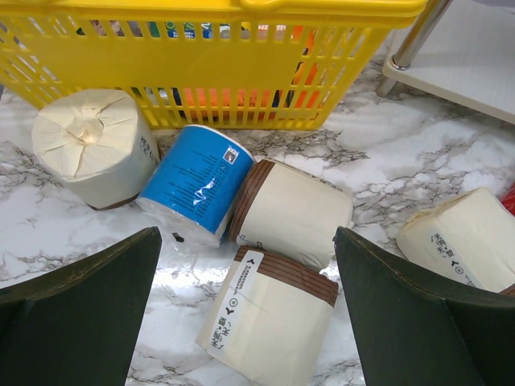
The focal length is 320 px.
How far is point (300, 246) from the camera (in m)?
0.31
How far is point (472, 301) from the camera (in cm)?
6.5
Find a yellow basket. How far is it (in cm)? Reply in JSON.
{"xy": [217, 63], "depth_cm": 31.7}
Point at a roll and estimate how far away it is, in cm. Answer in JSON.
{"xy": [290, 212], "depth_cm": 31.4}
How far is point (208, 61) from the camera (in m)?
0.31
